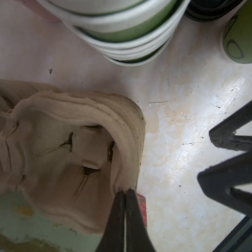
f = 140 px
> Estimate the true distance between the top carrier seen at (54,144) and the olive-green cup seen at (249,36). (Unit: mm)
around 226 millimeters
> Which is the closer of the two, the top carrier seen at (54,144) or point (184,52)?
the top carrier seen at (54,144)
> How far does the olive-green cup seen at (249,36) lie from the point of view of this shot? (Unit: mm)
around 141 millimeters
